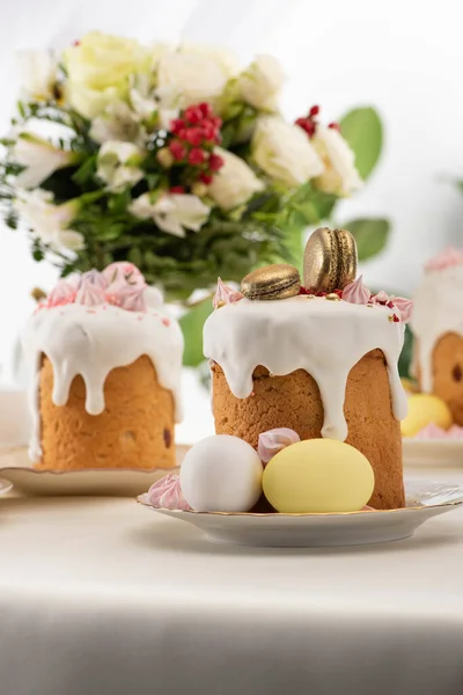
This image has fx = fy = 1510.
width check, the easter cake at (313, 358) vs 8 cm: is it wider

Yes

I'm curious how long the yellow egg at (318, 477) is. [cm]

Roughly 5.7 cm

What's the minimum gripper opening that fits around the golden macaron at (330, 260)? [cm]

Roughly 3.6 cm

Determine the length of the white icing glaze at (303, 348). [cm]

Roughly 10.7 cm

How far off is the easter cake at (313, 358) from whoever took this picture? [cm]

Roughly 82.9 cm

